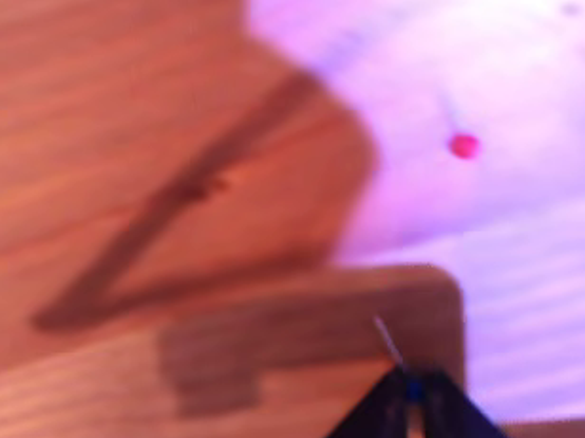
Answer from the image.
* **sensor-to-red pin at (462, 145) distance:** 12 centimetres.
* **depth of the spot at (253, 165):** 12 centimetres.
* **measured depth of the tiny blue pin at (413, 383):** 13 centimetres.
* **lens-to-spot at (494, 91) distance:** 12 centimetres.
* **the spot at (16, 272) range from camera:** 13 centimetres.
* **depth of the table at (50, 31):** 12 centimetres.
